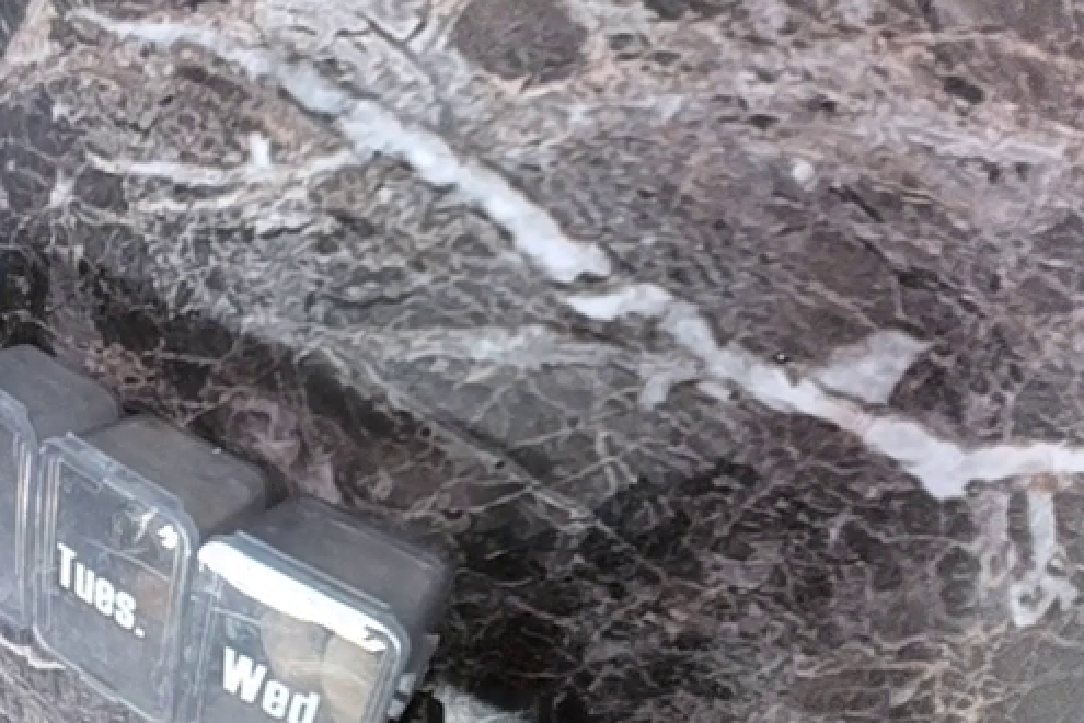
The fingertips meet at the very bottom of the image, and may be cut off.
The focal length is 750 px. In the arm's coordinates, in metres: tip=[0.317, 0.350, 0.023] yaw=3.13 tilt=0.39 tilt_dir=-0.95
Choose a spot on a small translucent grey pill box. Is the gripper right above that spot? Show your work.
Small translucent grey pill box: pixel (318, 607)
Going straight down, the gripper lands at: (500, 691)
Gap right in the image ≈ -0.015 m
Gap up in the image ≈ 0.025 m
Image right, in the arm's axes = (cos(yaw), sin(yaw)) = (cos(3.13), sin(3.13)) = (-1.000, 0.012)
Image up, in the arm's axes = (-sin(yaw), cos(yaw)) = (-0.012, -1.000)
Move = gap right × image right + gap up × image up = -0.015 × (-1.000, 0.012) + 0.025 × (-0.012, -1.000) = (0.015, -0.025) m
Goal = tip + move = (0.317, 0.350) + (0.015, -0.025) = (0.332, 0.325) m
Length of the move = √(0.015² + (-0.025)²) = 0.029 m
Lined up (within 0.02 m)? 0.029 ≥ 0.02, so no
